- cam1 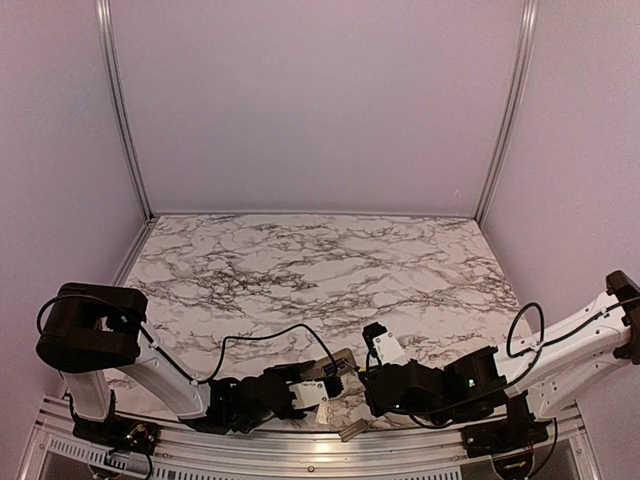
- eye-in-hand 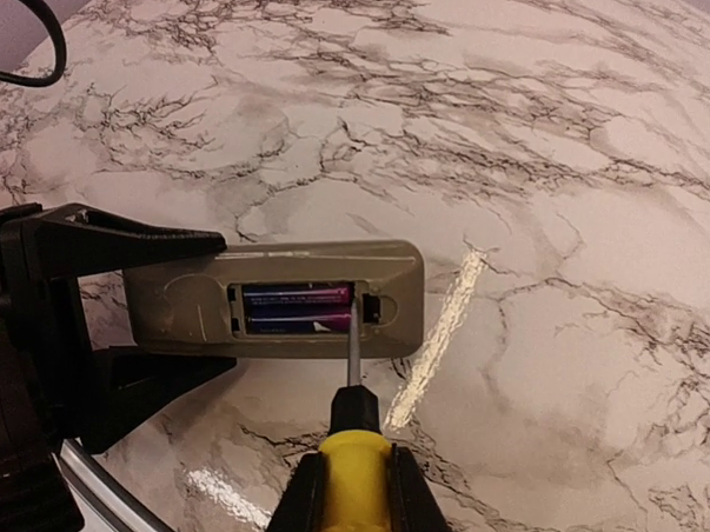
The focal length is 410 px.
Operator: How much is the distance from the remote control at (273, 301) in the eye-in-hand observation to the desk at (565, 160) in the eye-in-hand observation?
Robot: 19.7 cm or so.
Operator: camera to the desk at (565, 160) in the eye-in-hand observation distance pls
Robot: I'd say 22.8 cm.
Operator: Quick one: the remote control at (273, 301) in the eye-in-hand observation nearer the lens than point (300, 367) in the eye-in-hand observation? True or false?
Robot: True
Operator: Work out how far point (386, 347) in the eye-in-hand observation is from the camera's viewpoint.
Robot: It's about 16.1 cm away.
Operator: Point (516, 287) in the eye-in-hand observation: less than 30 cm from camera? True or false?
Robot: True
